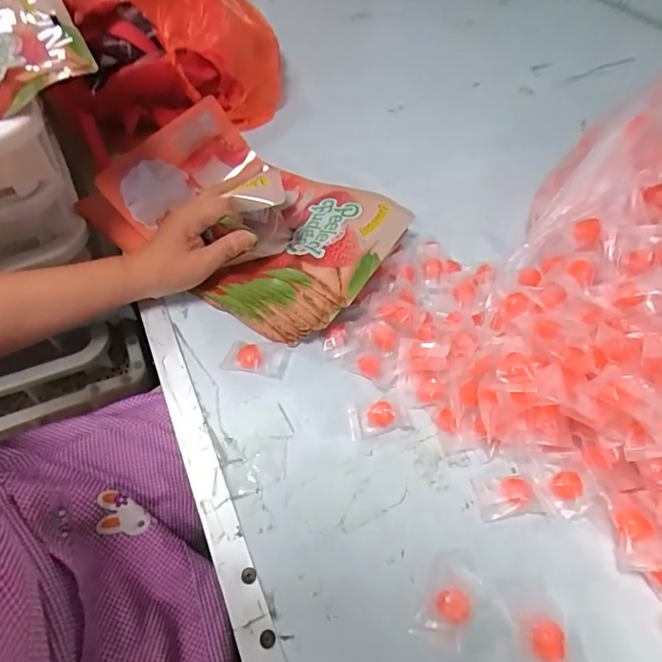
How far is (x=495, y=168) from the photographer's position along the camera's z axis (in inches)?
41.73

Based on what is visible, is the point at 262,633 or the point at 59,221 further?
the point at 59,221

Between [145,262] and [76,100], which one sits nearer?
[145,262]

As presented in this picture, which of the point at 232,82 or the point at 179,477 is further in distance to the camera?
the point at 232,82

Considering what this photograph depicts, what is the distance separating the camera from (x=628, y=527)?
1.020ft

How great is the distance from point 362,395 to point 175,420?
16.0 cm

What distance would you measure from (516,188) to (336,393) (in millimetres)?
951

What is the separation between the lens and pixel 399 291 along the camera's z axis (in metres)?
0.44

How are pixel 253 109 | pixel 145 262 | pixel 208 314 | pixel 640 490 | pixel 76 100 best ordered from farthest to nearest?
pixel 253 109 > pixel 76 100 > pixel 208 314 > pixel 145 262 > pixel 640 490

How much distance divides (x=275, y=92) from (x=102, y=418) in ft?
1.53

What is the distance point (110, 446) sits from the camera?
0.41 metres

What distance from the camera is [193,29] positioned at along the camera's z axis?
23.41 inches

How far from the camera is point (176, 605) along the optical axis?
1.223 feet

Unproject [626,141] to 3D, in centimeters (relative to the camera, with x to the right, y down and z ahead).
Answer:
(26.5, -17.0, 40.7)

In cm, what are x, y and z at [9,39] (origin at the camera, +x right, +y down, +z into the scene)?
(-26.0, -23.6, 36.8)

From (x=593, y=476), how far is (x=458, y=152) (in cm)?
89.7

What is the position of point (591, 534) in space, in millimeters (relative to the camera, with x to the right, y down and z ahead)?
(191, 149, 334)

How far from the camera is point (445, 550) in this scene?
1.060 feet

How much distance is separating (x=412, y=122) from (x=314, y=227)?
2.665 feet

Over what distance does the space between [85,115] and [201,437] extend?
470mm

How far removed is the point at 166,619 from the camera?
1.196 feet

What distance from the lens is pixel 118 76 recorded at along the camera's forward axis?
23.14 inches

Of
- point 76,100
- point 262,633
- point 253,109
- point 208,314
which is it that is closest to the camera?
point 262,633
